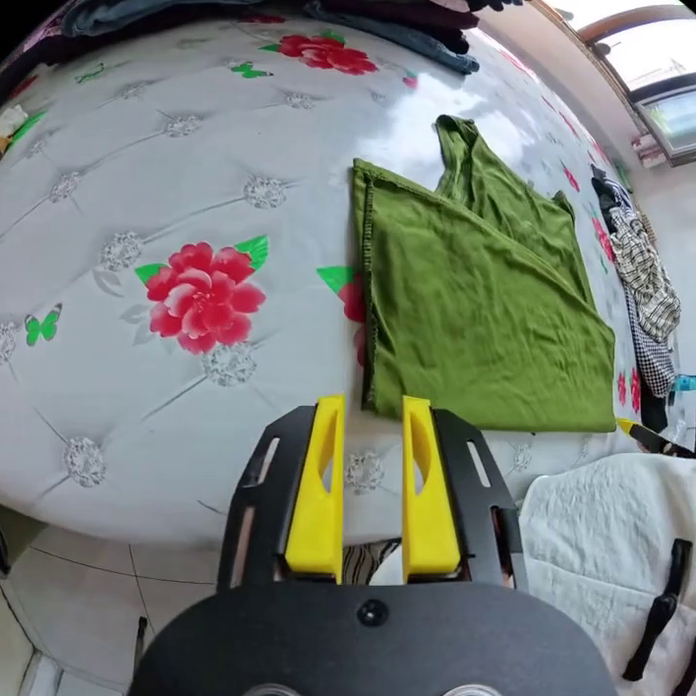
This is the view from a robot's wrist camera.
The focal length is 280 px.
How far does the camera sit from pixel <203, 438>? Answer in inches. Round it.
6in

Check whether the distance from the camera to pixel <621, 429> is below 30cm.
No

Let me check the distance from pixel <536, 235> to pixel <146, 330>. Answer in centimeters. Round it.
48cm

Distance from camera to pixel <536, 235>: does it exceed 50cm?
No

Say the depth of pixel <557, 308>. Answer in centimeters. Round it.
33cm

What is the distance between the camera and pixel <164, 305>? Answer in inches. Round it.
7in

